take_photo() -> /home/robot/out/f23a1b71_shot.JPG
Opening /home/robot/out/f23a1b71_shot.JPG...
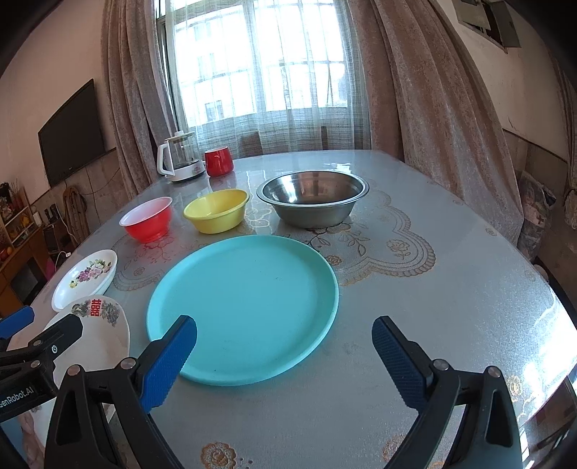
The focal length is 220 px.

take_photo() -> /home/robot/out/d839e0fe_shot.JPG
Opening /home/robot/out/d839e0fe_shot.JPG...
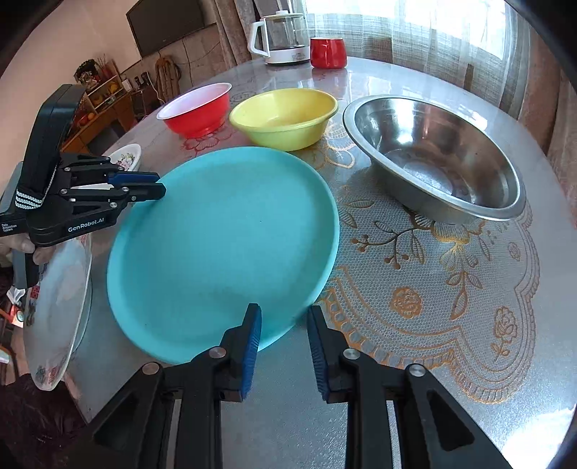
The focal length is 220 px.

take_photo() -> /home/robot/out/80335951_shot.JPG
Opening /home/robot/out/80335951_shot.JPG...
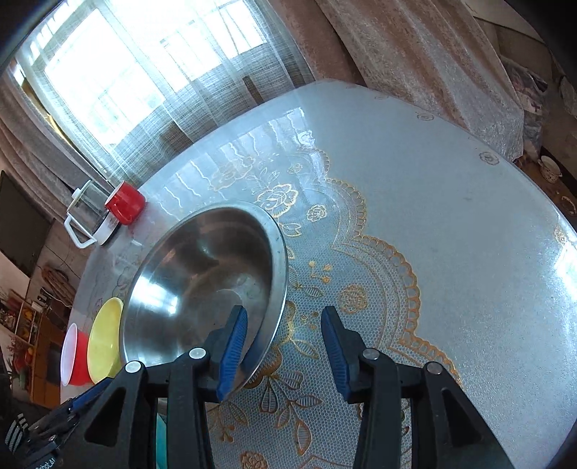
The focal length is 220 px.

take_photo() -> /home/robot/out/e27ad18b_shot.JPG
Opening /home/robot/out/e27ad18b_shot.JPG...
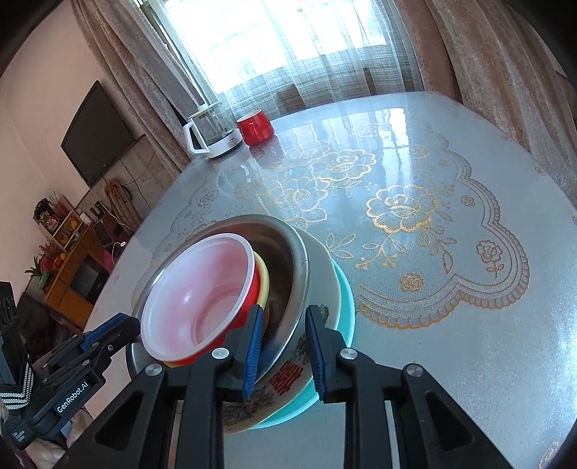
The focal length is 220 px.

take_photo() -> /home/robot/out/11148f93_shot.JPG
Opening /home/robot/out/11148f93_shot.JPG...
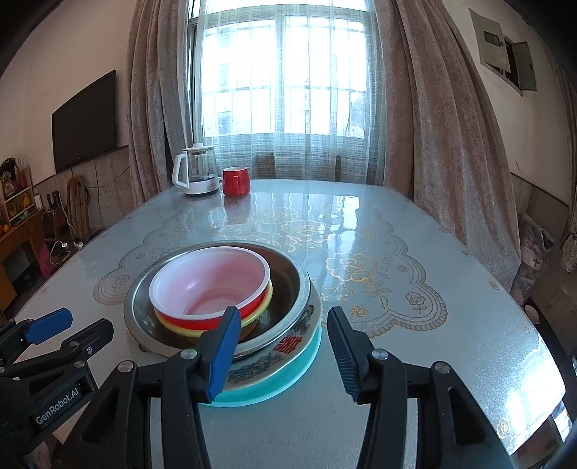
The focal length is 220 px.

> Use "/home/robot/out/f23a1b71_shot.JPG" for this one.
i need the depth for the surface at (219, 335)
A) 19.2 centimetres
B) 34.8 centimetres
A) 19.2 centimetres
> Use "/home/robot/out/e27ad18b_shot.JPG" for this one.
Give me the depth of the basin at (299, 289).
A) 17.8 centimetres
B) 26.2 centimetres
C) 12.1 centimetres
C) 12.1 centimetres
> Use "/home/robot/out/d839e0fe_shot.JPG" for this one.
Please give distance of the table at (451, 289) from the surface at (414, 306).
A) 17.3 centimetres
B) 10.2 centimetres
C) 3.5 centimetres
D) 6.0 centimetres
C) 3.5 centimetres
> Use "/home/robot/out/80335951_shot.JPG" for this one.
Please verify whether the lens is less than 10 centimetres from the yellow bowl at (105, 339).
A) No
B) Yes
A) No
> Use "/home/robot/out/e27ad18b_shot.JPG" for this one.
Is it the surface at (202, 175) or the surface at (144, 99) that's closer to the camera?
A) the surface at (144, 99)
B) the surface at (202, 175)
B) the surface at (202, 175)
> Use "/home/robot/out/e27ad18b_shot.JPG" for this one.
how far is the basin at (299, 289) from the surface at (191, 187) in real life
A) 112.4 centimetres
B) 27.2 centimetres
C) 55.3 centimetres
C) 55.3 centimetres
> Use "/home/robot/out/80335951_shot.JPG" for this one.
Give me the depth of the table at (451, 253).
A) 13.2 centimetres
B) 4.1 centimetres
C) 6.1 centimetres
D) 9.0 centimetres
A) 13.2 centimetres
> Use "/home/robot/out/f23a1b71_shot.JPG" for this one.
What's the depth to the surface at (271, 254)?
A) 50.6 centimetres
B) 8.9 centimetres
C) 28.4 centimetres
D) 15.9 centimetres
C) 28.4 centimetres
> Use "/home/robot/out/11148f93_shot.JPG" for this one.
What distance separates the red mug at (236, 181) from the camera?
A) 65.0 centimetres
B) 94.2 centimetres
A) 65.0 centimetres
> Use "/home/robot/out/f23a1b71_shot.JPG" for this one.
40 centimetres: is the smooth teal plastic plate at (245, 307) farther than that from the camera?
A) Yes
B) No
B) No
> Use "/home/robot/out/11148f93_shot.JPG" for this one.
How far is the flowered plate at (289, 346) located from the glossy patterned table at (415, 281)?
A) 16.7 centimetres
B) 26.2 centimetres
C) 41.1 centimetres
B) 26.2 centimetres
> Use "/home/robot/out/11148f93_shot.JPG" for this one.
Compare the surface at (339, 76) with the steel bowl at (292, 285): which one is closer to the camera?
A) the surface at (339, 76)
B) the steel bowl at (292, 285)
B) the steel bowl at (292, 285)
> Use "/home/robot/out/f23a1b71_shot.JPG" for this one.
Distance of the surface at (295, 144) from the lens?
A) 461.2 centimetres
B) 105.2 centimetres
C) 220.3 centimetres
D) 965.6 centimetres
B) 105.2 centimetres
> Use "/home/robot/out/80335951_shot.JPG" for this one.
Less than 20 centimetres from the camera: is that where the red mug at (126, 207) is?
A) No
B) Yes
A) No
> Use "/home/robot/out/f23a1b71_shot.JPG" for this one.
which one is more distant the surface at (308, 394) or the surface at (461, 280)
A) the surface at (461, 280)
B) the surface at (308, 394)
A) the surface at (461, 280)
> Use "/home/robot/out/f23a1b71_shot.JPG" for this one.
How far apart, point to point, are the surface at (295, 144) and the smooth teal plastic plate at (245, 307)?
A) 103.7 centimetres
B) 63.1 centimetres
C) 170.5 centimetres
A) 103.7 centimetres
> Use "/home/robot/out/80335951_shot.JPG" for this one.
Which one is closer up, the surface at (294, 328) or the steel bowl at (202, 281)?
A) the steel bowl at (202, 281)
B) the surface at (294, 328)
B) the surface at (294, 328)
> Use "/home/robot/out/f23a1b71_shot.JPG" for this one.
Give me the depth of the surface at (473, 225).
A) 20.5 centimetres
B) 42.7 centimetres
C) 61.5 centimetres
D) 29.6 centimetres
D) 29.6 centimetres
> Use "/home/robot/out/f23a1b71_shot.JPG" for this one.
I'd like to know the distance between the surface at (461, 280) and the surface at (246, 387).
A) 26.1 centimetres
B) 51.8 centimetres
A) 26.1 centimetres
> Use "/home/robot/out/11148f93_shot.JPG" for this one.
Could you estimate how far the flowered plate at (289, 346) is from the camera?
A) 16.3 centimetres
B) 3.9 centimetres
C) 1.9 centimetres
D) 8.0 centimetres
A) 16.3 centimetres
